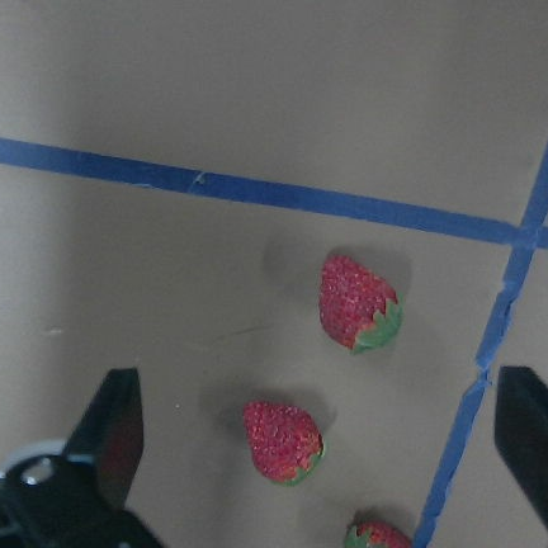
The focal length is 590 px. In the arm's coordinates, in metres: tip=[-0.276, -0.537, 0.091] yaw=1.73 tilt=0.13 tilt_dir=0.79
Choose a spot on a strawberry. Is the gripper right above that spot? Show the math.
Strawberry: at (284, 439)
Spot straight below the gripper: (288, 268)
Offset right in the picture ≈ -0.005 m
Offset up in the picture ≈ -0.067 m
Picture right, in the arm's axes = (cos(yaw), sin(yaw)) = (cos(1.73), sin(1.73)) = (-0.159, 0.987)
Picture up, in the arm's axes = (-sin(yaw), cos(yaw)) = (-0.987, -0.159)
Move = offset right × picture right + offset up × picture up = -0.005 × (-0.159, 0.987) + (-0.067) × (-0.987, -0.159) = (0.067, 0.006) m
New position = tip + move = (-0.276, -0.537) + (0.067, 0.006) = (-0.209, -0.531) m
Length of the move = √(0.067² + 0.006²) = 0.067 m
Lined up (within 0.02 m)? 0.067 ≥ 0.02, so no
